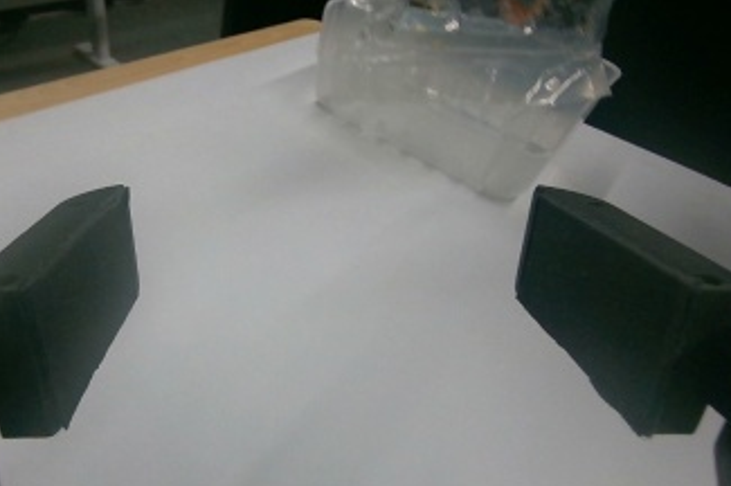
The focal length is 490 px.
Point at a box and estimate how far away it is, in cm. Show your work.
Position in the image: (450, 118)
Opposite edges: (319, 73), (576, 126)
Apparent span = sqrt((576 - 319)^2 + (126 - 73)^2) = 262 px
Physical span ≈ 22.3 cm
Depth = focal length * physical span / apparent span = 490 * 22.3 / 262 = 41.7 cm
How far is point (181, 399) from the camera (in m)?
0.237
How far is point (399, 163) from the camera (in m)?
0.426
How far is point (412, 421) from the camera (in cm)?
24.7
